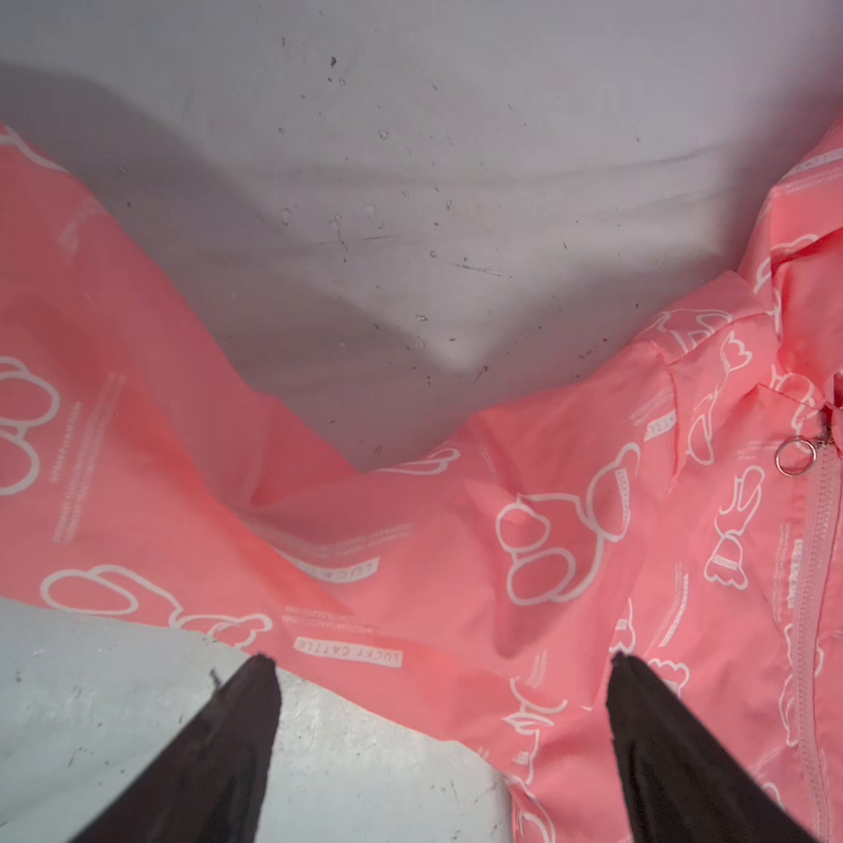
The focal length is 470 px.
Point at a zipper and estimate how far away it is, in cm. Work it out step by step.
Pixel: (825, 484)
Opposite edges: (809, 798), (823, 410)
Apparent span = sqrt((823 - 809)**2 + (798 - 410)**2) = 388 px
True span ~ 21.8 cm
Distance = focal length * true span / apparent span = 470 * 21.8 / 388 = 26.4 cm
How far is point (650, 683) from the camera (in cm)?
8.3
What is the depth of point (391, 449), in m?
0.200
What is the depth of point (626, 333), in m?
0.242
